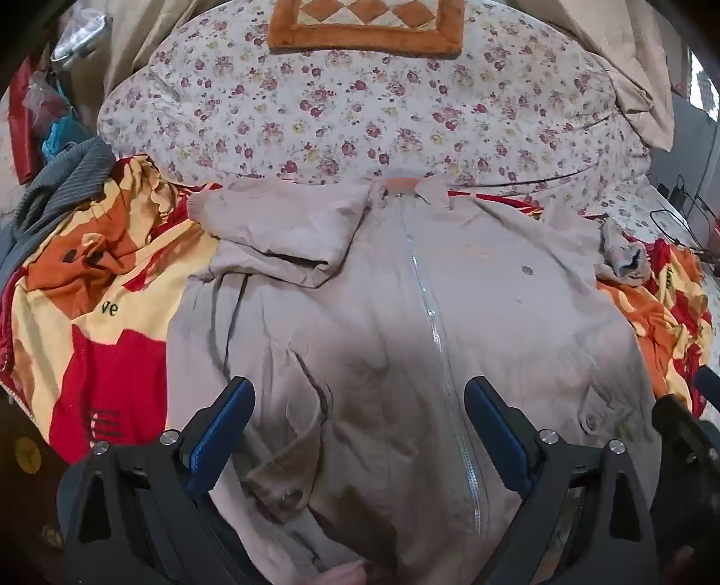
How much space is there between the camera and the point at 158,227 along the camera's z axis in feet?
1.267

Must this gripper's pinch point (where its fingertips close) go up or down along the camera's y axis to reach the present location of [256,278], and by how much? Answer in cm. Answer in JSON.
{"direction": "up", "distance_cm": 5.7}

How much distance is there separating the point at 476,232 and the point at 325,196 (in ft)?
0.681

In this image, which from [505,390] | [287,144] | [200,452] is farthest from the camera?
[287,144]

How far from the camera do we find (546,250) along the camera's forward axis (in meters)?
0.307

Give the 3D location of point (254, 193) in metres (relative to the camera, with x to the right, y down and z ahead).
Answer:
(-0.146, -0.149, 0.341)

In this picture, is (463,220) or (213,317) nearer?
(213,317)

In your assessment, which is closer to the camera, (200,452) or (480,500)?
(200,452)

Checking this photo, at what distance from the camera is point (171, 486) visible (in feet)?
0.147

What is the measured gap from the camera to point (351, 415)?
17.3 centimetres

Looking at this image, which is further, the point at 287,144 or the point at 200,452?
the point at 287,144

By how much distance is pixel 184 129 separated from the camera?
1.391ft

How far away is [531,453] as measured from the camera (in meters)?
0.061

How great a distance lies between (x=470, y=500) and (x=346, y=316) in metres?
0.167

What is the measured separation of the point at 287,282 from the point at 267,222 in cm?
8.7

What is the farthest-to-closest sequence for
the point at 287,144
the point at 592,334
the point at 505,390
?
the point at 287,144 > the point at 592,334 > the point at 505,390

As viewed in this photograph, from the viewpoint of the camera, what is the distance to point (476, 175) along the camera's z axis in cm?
45.7

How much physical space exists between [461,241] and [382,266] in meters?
0.124

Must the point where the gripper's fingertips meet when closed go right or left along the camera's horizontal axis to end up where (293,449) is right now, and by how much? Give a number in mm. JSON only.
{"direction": "left", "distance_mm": 41}

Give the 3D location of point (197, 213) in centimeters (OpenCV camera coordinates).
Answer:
(-22.2, -12.0, 31.7)

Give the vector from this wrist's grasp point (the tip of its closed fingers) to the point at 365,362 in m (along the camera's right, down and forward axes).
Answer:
(0.004, 0.009, 0.064)

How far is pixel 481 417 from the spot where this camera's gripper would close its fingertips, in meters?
0.061

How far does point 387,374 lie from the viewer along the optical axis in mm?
188

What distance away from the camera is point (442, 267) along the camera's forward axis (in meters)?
0.284

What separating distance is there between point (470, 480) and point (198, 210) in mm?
412

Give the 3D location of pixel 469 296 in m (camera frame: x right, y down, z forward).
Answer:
(0.105, -0.005, 0.251)

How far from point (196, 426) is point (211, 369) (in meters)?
0.097
